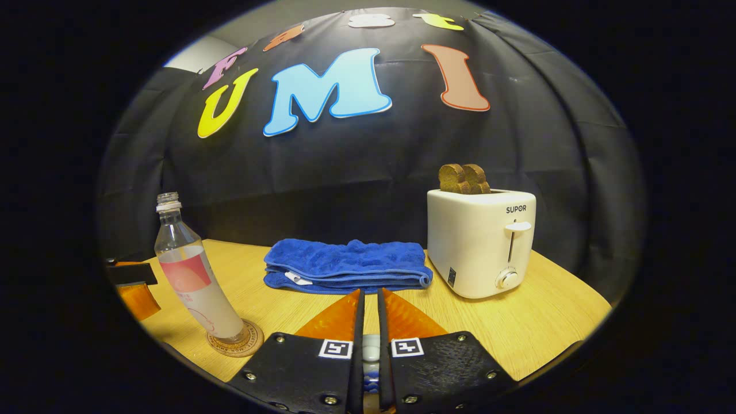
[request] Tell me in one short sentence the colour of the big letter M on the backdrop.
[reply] The big letter M is light blue.
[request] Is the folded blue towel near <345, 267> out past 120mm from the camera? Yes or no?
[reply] Yes
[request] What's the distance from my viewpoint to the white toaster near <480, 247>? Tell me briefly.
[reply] Around 186mm.
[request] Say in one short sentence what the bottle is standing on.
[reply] The bottle is standing on a round coaster.
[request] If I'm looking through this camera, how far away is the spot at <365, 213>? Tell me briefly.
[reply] Close to 422mm.
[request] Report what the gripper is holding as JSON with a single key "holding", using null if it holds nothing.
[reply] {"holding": null}
